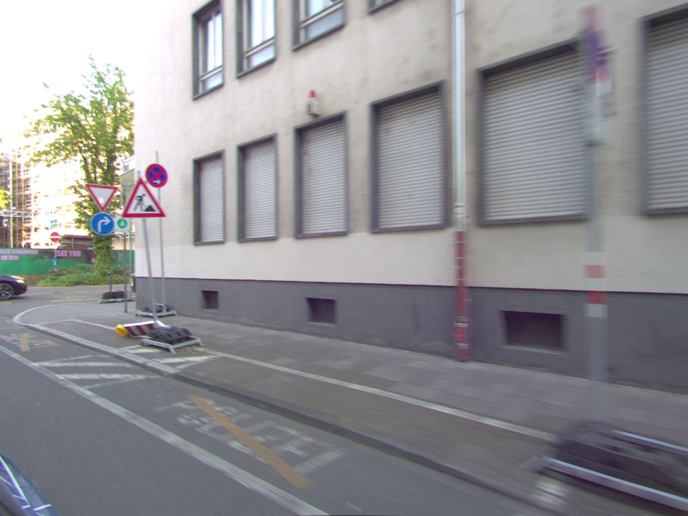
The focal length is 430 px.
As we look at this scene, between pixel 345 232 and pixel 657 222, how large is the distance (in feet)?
13.9

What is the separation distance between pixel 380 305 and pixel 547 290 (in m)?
2.51

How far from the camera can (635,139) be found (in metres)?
4.52

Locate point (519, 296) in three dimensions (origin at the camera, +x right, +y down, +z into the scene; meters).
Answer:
(2.18, 0.46, 5.29)

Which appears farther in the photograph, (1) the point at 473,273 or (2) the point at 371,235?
(2) the point at 371,235

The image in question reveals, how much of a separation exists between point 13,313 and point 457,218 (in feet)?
48.2

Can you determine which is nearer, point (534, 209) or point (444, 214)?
point (534, 209)

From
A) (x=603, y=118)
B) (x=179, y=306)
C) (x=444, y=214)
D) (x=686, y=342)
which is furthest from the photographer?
(x=179, y=306)

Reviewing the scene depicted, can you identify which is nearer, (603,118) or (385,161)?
(603,118)

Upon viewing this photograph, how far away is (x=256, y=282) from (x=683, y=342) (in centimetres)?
688

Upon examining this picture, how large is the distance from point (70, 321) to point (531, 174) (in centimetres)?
1117

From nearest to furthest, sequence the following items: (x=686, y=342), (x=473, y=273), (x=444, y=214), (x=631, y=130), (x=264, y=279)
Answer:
1. (x=686, y=342)
2. (x=631, y=130)
3. (x=473, y=273)
4. (x=444, y=214)
5. (x=264, y=279)

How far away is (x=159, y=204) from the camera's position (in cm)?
790

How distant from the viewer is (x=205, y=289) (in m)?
10.1

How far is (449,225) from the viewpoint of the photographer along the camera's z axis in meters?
5.91

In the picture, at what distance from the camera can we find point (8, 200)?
196 ft

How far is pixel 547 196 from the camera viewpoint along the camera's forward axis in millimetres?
5252

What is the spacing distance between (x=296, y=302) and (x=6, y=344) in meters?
5.46

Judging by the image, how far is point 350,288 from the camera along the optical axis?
7.15 metres

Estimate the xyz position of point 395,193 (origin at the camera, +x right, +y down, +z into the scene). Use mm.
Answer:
(814, -984, 6718)

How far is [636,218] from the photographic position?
4.55m

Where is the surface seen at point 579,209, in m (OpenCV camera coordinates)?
(2.77, -0.56, 5.02)

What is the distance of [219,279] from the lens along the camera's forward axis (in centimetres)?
968
